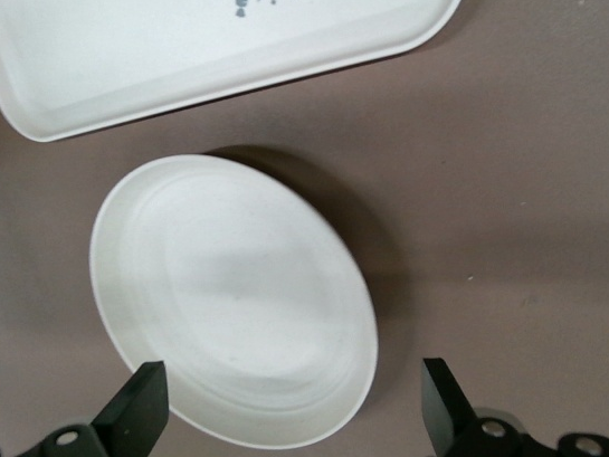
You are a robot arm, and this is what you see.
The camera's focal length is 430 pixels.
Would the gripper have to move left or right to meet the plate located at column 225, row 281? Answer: Left.
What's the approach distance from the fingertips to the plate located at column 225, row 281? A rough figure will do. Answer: Around 12 cm.
